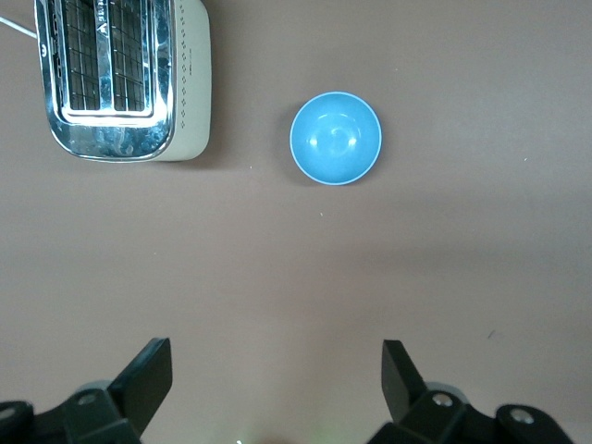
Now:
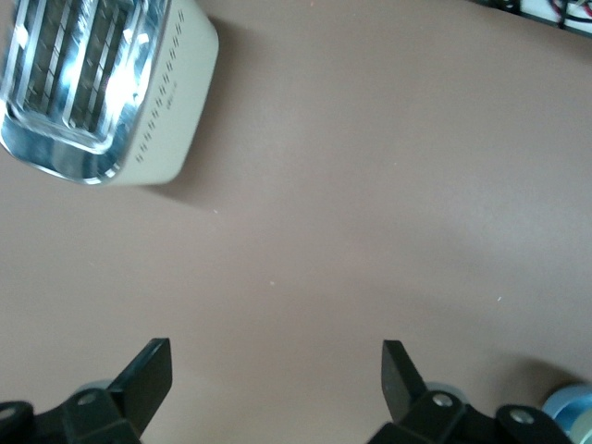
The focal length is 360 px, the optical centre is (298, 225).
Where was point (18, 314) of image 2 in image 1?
[107, 320]
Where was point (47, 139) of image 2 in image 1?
[102, 128]
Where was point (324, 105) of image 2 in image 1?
[316, 36]
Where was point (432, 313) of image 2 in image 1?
[469, 189]
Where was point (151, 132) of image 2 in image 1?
[184, 98]
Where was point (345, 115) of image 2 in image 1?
[338, 38]
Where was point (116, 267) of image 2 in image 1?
[179, 247]
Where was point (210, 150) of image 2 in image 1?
[228, 112]
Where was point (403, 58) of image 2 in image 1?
out of view
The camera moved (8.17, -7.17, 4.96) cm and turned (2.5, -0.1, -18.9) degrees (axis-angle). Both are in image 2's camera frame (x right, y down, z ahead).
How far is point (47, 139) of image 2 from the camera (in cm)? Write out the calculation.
Same point in image 1: (102, 128)
Lens distortion: small
With the camera's turn undone = (102, 128) rotated by (-2.5, 0.1, 18.9) degrees = (144, 87)
Shift in x = 144 - 47 = 97 px
Pixels from centre = 144 - 298 = -154 px
Depth = (focal length * move right - pixels from centre * move ahead) / shift = (360 * 8.17 - (-154) * 4.96) / 97 = (2941.2 - (-763.84)) / 97 = 3705.04 / 97 = 38.2 cm
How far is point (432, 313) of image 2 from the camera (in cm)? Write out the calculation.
Same point in image 1: (469, 189)
Lens distortion: small
With the camera's turn undone = (469, 189) rotated by (-2.5, 0.1, 18.9) degrees = (470, 262)
Shift in y = 262 - 313 = -51 px
Pixels from centre = 262 - 225 = 37 px
Depth = (focal length * move down - pixels from centre * move ahead) / shift = (360 * (-7.17) - 37 * 4.96) / (-51) = (-2581.2 - 183.52) / (-51) = -2764.72 / (-51) = 54.2 cm
